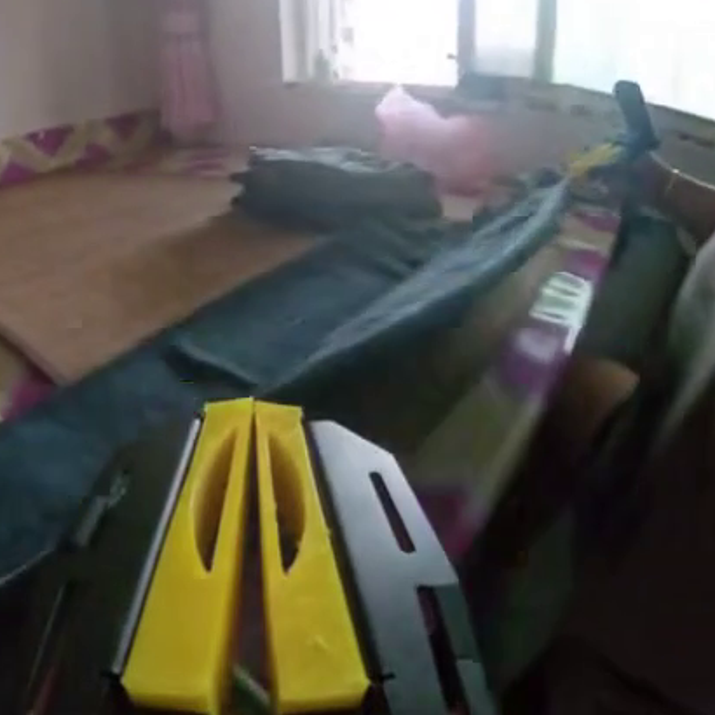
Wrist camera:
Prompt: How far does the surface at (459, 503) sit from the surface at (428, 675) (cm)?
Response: 37.9 centimeters

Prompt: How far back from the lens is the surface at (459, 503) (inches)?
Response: 16.7 inches

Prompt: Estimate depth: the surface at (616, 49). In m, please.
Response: 1.418 meters

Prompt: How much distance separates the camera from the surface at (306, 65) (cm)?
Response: 182.3 centimeters

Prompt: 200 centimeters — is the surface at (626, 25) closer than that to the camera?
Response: yes

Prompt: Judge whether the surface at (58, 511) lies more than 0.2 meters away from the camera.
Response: yes

